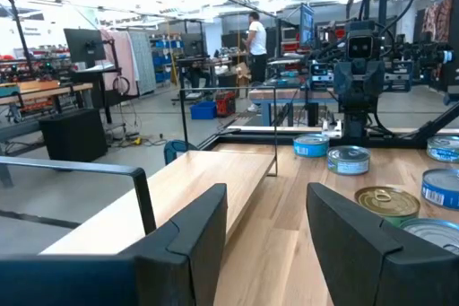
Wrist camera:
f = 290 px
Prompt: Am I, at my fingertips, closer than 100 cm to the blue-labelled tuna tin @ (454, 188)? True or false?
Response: True

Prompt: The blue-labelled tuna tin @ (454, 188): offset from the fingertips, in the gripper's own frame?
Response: 29.9 cm to the right, 14.7 cm down, 28.2 cm forward

